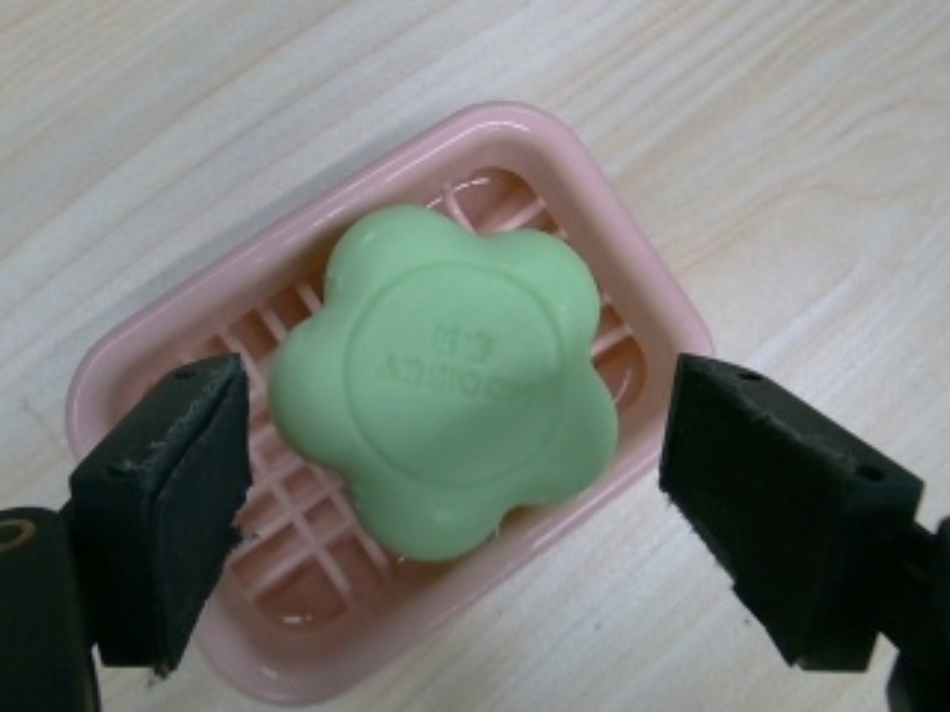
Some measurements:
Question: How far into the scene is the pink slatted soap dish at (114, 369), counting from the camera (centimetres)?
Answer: Approx. 13.3 centimetres

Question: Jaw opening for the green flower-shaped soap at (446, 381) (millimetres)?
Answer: Approx. 60 millimetres

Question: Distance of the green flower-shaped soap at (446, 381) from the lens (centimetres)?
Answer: Approx. 11.3 centimetres

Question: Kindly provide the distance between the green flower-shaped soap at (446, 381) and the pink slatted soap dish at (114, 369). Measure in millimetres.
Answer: Approx. 70 millimetres

